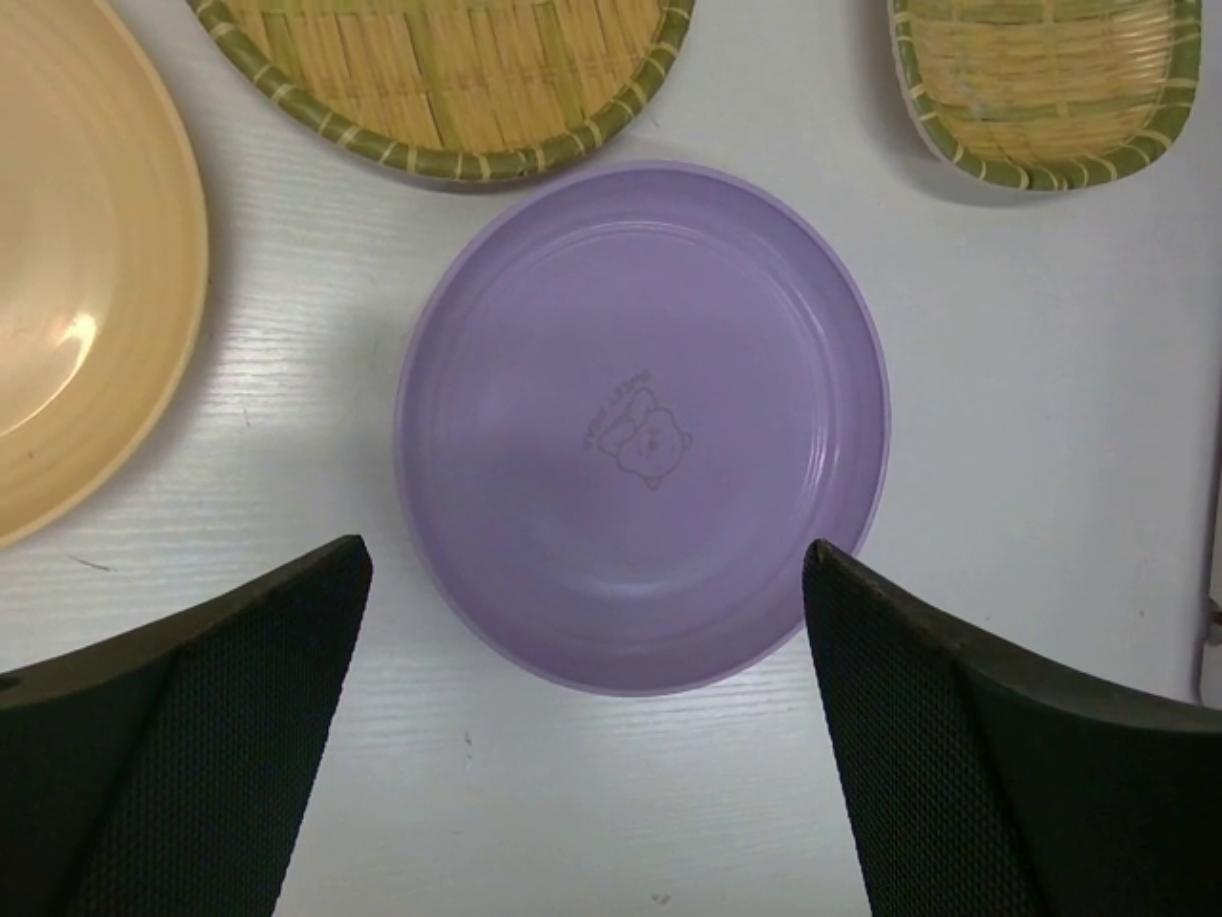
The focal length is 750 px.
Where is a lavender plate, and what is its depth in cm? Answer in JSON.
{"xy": [642, 423], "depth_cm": 29.9}
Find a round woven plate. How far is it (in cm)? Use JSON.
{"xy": [459, 77], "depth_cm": 25.3}
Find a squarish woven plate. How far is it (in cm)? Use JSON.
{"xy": [1043, 86], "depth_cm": 33.8}
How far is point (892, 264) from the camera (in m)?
0.333
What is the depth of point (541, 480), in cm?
28.8
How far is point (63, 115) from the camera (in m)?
0.222
